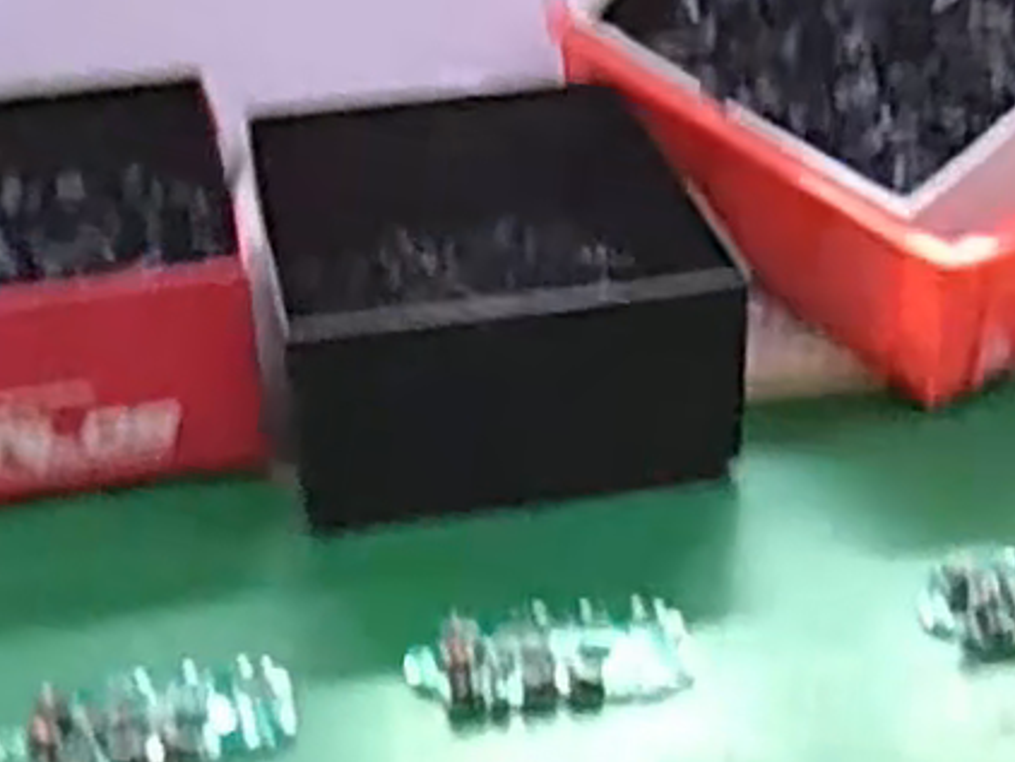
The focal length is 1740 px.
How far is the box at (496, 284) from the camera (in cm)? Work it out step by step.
Edge pixels: (278, 309), (747, 309)
True size ≈ 20.7 cm
Size in pixels = 747 − 278 = 469 px
Depth = focal length × true size ÷ size in pixels = 1740 × 20.7 ÷ 469 = 76.8 cm
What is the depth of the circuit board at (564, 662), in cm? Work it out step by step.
Edge pixels: (403, 678), (688, 638)
True size ≈ 10.3 cm
Size in pixels = √((688 − 403)² + (678 − 638)²) = 288 px
Depth = focal length × true size ÷ size in pixels = 1740 × 10.3 ÷ 288 = 62.2 cm
